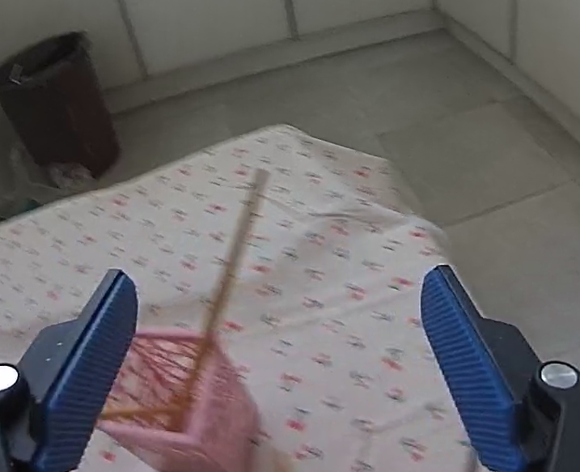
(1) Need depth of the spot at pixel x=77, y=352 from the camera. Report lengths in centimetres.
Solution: I'd say 8.4 centimetres.
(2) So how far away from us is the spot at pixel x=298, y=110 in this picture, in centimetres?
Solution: About 114.5 centimetres.
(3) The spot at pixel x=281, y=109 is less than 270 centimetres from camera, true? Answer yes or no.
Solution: Yes.
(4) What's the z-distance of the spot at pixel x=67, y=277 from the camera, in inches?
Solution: Looks like 19.6 inches.
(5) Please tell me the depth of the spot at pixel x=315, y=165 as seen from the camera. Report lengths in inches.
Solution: Roughly 21.8 inches from the viewpoint.
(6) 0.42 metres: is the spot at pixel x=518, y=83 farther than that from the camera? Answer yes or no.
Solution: Yes.
